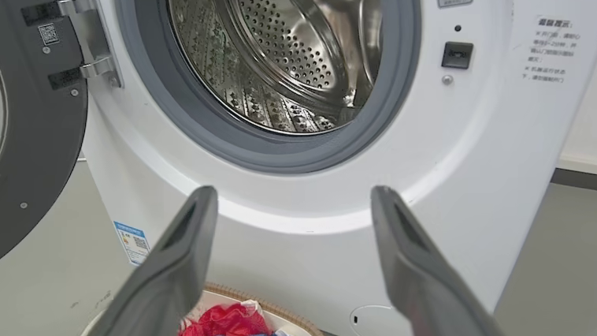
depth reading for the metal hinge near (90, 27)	46.2 centimeters.
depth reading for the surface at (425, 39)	34.4 centimeters.
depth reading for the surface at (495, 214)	38.9 centimeters.
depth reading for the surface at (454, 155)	38.2 centimeters.
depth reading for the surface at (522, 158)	34.7 centimeters.
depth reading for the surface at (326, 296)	56.3 centimeters.
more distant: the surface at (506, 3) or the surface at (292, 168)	The surface at (292, 168).
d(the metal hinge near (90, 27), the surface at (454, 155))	44.1 centimeters.
